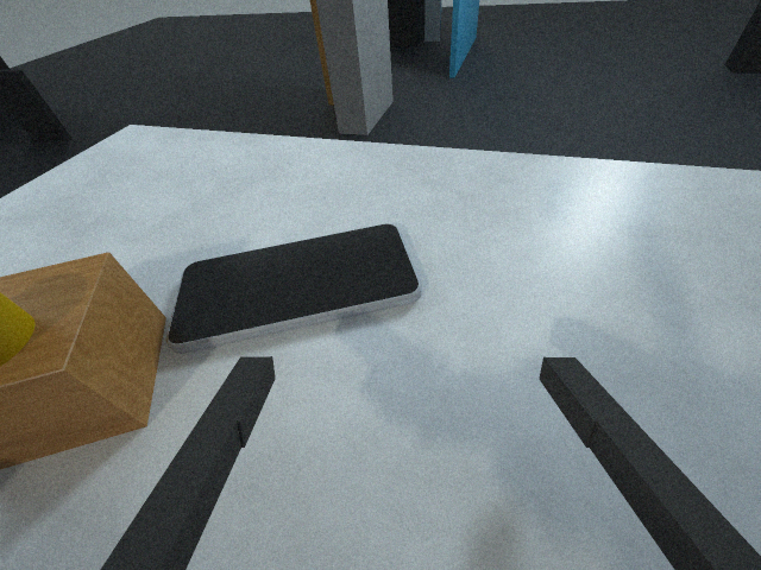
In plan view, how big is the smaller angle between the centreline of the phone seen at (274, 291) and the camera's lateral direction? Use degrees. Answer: 12 deg
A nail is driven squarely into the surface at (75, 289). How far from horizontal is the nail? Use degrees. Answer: 90 deg
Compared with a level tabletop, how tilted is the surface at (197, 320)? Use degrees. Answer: 0 deg
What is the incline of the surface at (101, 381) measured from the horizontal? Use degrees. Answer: 90 deg
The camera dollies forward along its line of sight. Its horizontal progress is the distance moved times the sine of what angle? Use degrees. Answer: 43 deg
